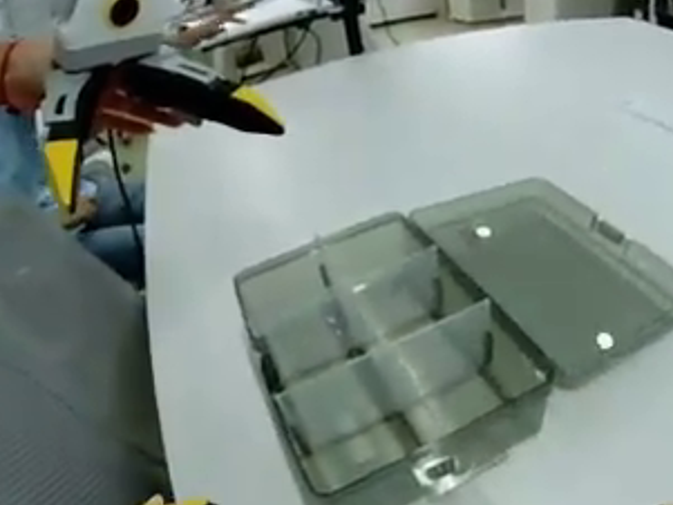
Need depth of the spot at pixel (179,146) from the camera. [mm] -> About 660mm.
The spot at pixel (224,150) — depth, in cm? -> About 59.6cm.
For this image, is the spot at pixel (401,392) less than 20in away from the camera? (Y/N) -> Y.
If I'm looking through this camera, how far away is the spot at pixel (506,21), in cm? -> About 424.2cm.
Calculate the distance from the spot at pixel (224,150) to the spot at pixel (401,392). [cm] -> About 45.4cm.
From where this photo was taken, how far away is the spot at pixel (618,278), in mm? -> About 246mm.
